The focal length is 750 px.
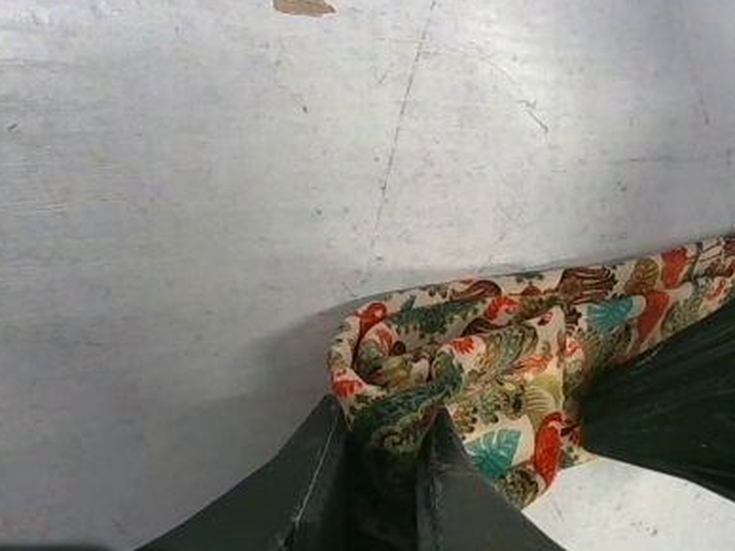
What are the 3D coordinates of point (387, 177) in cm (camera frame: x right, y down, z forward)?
(0.4, -2.0, 15.8)

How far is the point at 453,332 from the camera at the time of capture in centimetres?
16.1

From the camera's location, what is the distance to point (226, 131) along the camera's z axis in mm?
138

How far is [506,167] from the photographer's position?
6.89 inches

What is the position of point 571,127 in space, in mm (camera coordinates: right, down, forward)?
(50, -36, 184)

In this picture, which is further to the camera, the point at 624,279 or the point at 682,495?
the point at 682,495

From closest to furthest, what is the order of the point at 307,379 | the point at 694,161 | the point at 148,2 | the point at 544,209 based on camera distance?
the point at 148,2 → the point at 307,379 → the point at 544,209 → the point at 694,161

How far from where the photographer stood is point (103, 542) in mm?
135

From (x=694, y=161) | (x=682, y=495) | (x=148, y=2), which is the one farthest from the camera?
(x=682, y=495)

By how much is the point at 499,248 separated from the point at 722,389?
5.9 cm

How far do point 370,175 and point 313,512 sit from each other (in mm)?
83

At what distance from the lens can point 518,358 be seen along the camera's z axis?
0.16 m

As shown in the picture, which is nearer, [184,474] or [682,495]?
[184,474]

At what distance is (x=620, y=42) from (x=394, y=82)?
0.231ft

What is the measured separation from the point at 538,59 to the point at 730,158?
0.282ft

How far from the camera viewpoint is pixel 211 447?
5.69 inches

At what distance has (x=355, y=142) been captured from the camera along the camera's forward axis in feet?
0.50

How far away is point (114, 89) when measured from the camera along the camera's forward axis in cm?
12.7

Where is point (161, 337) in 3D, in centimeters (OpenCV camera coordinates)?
(-3.7, 1.1, 13.6)

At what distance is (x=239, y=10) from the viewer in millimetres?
136

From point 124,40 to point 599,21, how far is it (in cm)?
11.5

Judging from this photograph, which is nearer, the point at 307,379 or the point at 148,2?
the point at 148,2

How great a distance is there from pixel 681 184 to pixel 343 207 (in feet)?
0.37
